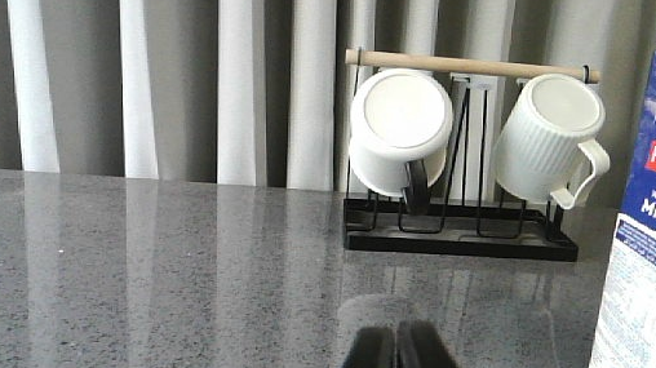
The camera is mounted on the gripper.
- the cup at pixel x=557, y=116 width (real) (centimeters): 9.6
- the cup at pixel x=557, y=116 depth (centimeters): 54.0
